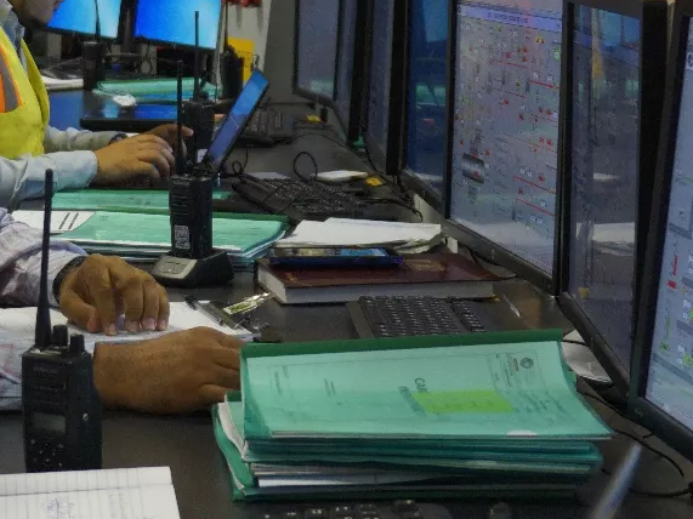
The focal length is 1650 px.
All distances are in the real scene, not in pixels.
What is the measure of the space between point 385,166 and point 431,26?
1.56 ft

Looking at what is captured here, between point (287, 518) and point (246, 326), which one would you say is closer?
point (287, 518)

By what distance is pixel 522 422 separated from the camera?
1.48 metres

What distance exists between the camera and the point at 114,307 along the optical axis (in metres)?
2.08

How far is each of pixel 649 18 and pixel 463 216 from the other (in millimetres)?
918

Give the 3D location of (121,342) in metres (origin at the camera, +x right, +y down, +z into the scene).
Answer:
(-0.25, 0.09, 1.83)

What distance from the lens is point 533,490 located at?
4.83 ft

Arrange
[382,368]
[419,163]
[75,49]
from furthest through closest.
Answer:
[75,49], [419,163], [382,368]

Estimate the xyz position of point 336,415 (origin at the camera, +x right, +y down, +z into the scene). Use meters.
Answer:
(-0.01, 0.14, 1.49)

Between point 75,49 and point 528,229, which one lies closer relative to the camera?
point 528,229

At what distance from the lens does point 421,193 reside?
8.76 ft

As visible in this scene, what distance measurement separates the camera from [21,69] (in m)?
3.66

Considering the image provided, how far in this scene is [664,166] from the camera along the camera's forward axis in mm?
1409

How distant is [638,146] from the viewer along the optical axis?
1525mm

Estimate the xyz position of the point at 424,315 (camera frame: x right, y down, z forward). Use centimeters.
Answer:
(9, 7, 206)

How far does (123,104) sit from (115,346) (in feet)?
8.86

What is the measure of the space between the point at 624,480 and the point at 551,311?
1502 mm

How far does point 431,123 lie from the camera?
8.58 ft

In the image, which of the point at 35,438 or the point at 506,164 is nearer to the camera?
the point at 35,438

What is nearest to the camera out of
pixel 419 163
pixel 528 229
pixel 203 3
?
pixel 528 229

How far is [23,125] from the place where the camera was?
11.6 ft

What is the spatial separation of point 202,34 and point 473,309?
2663 millimetres

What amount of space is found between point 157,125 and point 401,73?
131 cm
